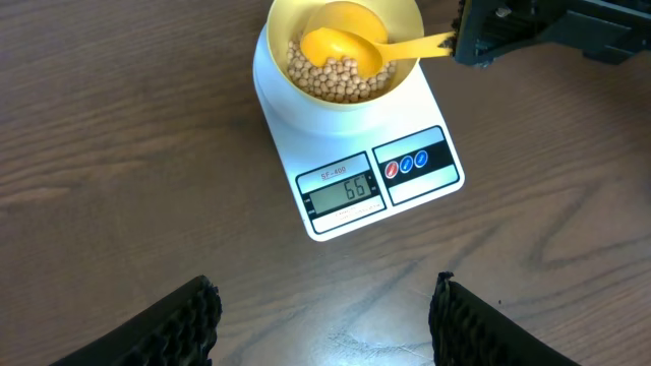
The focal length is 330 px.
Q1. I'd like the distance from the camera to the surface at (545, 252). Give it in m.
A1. 0.305

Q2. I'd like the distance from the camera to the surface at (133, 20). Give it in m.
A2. 0.335

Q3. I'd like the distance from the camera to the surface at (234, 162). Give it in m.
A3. 0.313

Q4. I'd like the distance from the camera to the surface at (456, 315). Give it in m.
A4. 0.082

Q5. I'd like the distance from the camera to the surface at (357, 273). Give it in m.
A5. 0.298

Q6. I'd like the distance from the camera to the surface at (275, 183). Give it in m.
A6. 0.310

